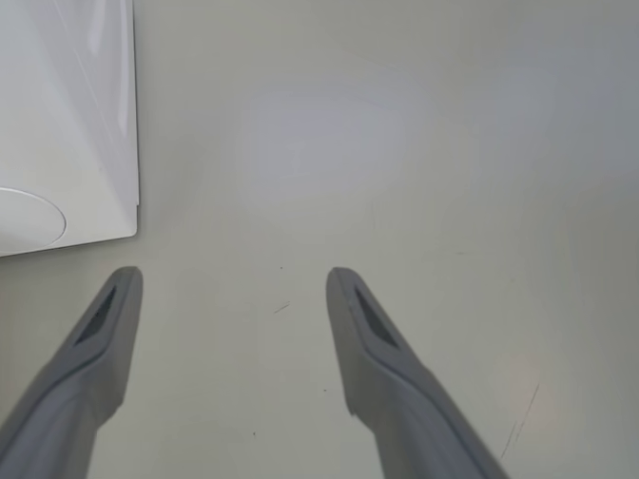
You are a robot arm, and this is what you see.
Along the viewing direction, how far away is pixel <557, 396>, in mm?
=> ~424 millimetres
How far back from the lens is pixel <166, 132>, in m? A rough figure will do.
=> ~0.52 metres
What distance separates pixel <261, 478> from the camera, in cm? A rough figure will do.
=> ~37 centimetres
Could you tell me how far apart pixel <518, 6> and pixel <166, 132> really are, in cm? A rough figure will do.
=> ~49 centimetres
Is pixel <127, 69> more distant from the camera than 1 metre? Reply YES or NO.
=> NO
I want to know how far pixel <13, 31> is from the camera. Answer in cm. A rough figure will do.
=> ~22 centimetres
